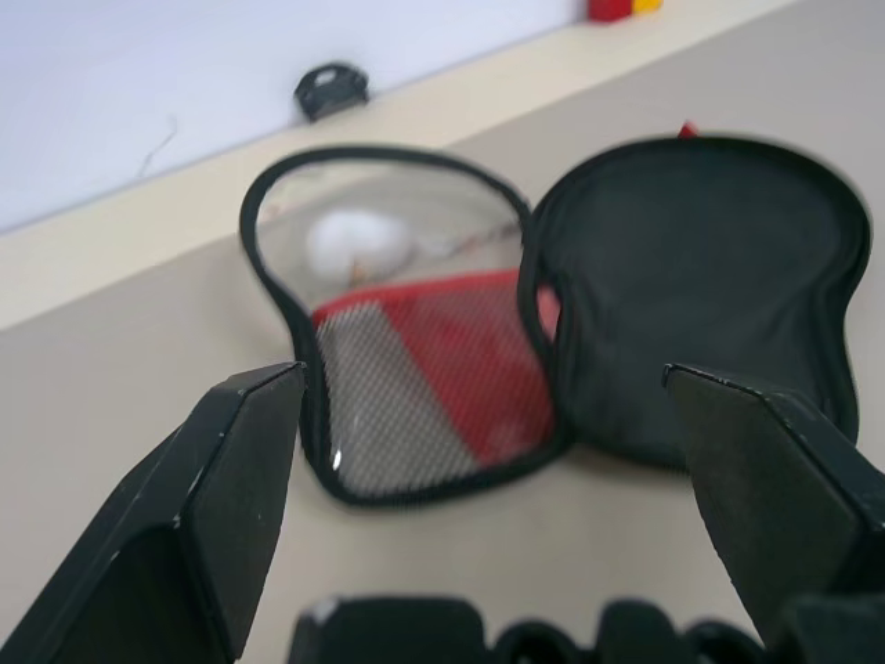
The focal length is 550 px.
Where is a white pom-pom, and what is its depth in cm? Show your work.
Pixel: (354, 245)
Edges: (306, 248), (414, 248)
Size in pixels = 414 - 306 = 108 px
True size ≈ 6.0 cm
Distance from the camera = focal length · true size / size in pixels = 550 · 6.0 / 108 = 30.6 cm
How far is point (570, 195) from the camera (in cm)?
33.0
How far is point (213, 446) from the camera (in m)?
0.066
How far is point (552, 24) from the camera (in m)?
0.607
